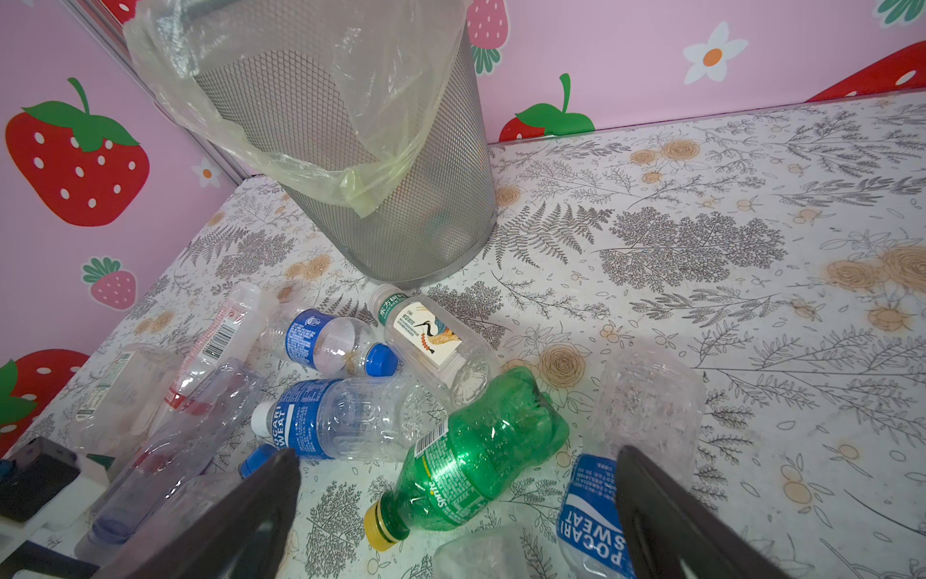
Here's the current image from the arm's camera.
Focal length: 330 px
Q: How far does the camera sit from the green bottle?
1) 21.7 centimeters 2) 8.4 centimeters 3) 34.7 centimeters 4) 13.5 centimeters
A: 1) 21.7 centimeters
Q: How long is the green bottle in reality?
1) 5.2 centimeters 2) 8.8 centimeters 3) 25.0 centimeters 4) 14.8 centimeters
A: 4) 14.8 centimeters
